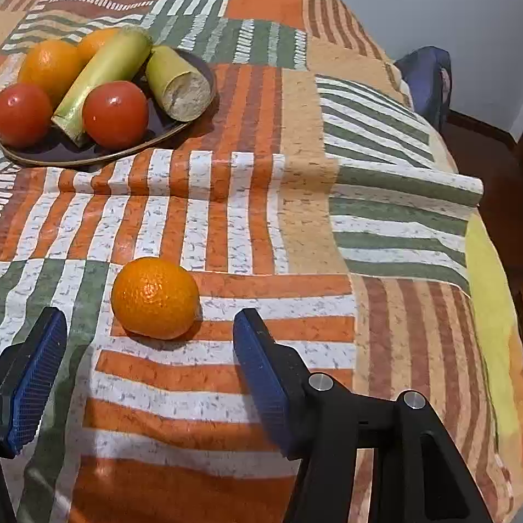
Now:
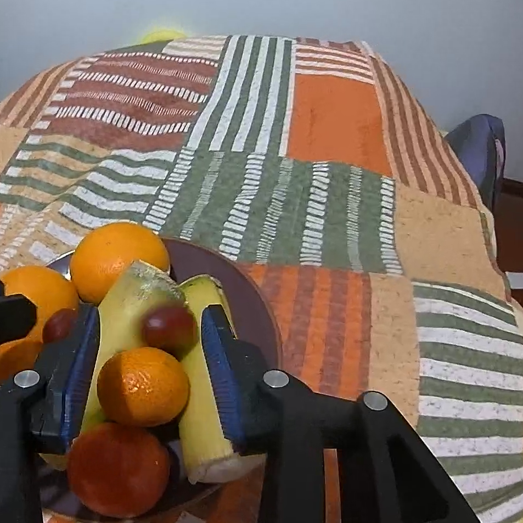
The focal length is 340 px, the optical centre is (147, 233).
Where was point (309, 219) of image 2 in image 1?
[239, 46]
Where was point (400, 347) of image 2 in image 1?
[304, 92]
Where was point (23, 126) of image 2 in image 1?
[22, 10]
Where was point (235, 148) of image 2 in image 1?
[186, 13]
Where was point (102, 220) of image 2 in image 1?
hidden
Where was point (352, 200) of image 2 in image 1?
[272, 39]
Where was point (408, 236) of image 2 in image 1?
[318, 64]
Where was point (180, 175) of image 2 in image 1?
[146, 26]
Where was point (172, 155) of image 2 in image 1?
[139, 16]
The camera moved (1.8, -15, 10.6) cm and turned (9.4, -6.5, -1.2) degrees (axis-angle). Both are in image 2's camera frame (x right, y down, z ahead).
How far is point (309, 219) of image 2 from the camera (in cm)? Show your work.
Match in image 1: (239, 46)
Lens distortion: too large to triangulate
Depth ≈ 26.5 cm
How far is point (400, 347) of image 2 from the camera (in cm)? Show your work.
Match in image 1: (304, 92)
Lens distortion: too large to triangulate
Depth ≈ 15.7 cm
